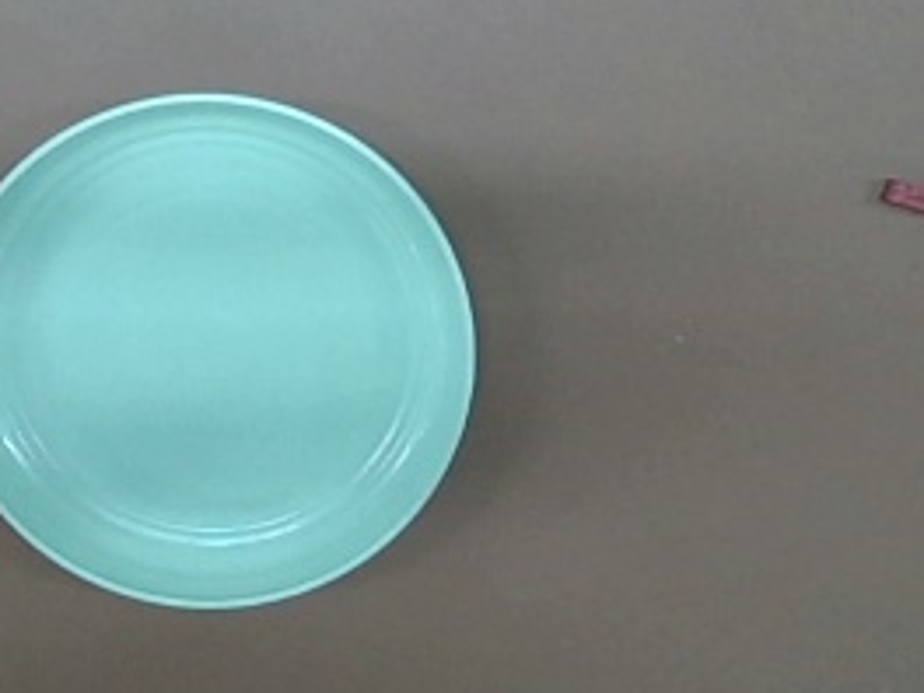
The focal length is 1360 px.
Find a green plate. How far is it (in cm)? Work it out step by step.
Location: (208, 344)
Opposite edges: (206, 96), (206, 607)
Size in pixels = 607 − 96 = 511 px
Physical size ≈ 19.5 cm
Depth = focal length × physical size ÷ size in pixels = 1360 × 19.5 ÷ 511 = 51.9 cm
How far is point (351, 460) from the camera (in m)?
0.52
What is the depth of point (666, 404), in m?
0.53
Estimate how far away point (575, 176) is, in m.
0.51
